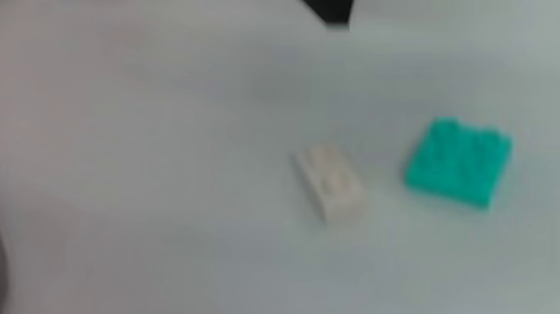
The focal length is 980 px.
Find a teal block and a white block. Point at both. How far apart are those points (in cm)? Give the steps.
Teal block: at (457, 162), depth ≈ 34.7 cm
White block: at (332, 182), depth ≈ 33.9 cm
Gap in the image plane ≈ 4.4 cm
Depth gap = 34.7 - 33.9 = 0.8 cm
Distance = √(gap in the image plane² + depth gap²) = √(4.4² + 0.8²) = 4.5 cm
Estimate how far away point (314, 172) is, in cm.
34.2
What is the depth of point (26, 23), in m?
0.405
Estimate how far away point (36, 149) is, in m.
0.354
